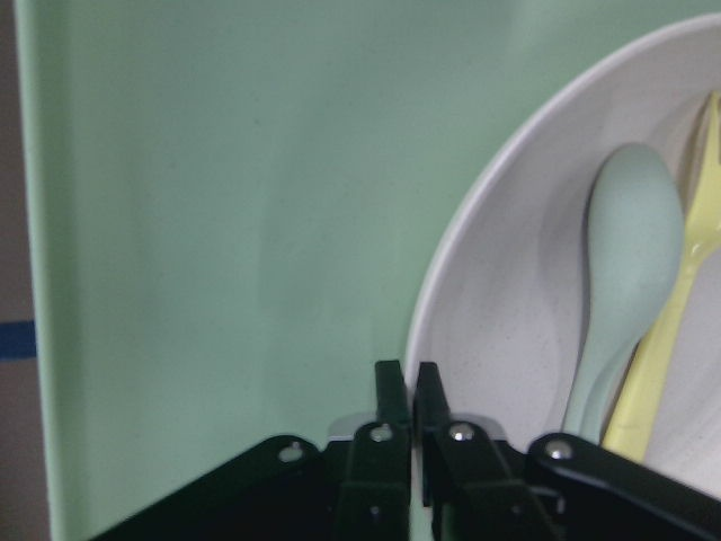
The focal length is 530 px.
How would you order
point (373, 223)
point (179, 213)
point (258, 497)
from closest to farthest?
point (258, 497) < point (179, 213) < point (373, 223)

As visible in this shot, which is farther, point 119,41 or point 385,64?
point 385,64

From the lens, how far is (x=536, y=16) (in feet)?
0.50

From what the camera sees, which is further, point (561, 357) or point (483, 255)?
point (561, 357)

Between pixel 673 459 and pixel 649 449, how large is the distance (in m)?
0.02

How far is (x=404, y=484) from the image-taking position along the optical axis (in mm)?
94

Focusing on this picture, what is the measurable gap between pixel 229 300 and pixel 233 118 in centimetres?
4.7

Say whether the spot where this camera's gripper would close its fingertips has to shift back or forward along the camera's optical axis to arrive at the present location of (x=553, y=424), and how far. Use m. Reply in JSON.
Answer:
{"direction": "forward", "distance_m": 0.038}

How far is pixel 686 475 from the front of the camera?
0.765 feet

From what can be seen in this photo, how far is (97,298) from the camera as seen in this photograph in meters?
0.13

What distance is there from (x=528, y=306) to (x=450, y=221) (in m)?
0.04

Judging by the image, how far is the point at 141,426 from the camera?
0.14 m

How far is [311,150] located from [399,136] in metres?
0.03

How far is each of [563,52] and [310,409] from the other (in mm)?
133

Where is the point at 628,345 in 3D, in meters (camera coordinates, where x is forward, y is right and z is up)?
(0.176, 0.086, -0.026)

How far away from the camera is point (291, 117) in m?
0.14

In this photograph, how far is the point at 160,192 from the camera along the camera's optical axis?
12.9 centimetres

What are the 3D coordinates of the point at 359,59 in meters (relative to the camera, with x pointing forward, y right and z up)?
(0.136, -0.003, 0.054)

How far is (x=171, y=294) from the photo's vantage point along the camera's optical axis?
5.37 inches

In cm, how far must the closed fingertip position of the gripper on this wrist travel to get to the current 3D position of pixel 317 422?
3.0

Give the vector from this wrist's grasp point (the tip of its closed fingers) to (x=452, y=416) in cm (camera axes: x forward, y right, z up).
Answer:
(-3.7, 0.8, 0.4)

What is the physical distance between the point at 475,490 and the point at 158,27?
0.383ft

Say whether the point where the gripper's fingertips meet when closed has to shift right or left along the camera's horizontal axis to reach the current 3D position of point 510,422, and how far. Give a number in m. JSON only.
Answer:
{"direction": "right", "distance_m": 0.039}

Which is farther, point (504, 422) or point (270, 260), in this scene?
point (504, 422)

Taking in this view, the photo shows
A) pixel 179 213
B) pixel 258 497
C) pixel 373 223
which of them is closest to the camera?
pixel 258 497

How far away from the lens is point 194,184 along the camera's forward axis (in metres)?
0.13

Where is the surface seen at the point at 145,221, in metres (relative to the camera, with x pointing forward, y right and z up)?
(0.129, -0.055, 0.011)
